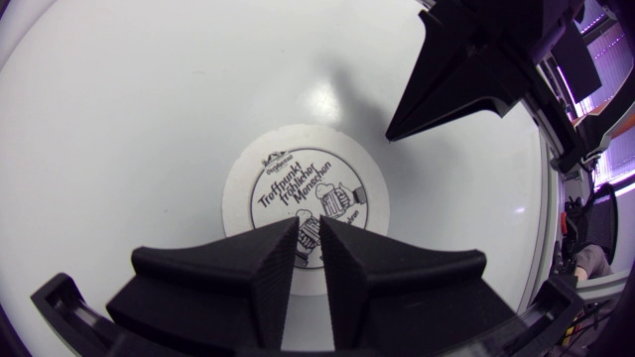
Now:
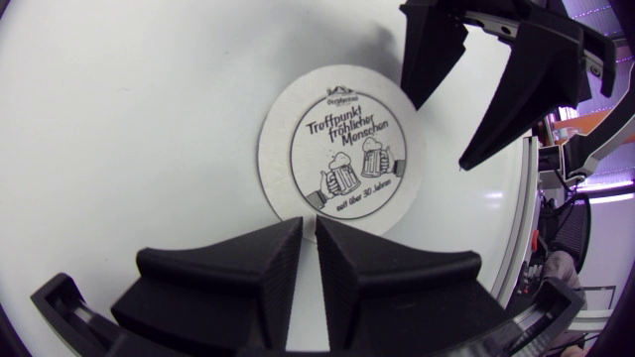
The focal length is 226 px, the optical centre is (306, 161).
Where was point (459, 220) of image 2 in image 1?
[487, 193]
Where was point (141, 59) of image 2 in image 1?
[216, 54]
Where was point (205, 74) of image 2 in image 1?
[271, 66]
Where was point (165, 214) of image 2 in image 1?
[239, 165]
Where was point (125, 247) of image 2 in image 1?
[194, 196]
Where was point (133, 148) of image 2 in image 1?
[212, 114]
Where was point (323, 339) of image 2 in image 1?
hidden
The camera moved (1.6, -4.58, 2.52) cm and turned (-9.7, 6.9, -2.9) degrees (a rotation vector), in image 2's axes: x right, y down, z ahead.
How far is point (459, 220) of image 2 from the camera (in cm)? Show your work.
Same point in image 1: (487, 193)
Lens distortion: too large to triangulate
Depth ≈ 17.3 cm
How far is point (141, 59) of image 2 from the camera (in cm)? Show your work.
Same point in image 1: (216, 54)
Lens distortion: too large to triangulate
Depth ≈ 9.1 cm
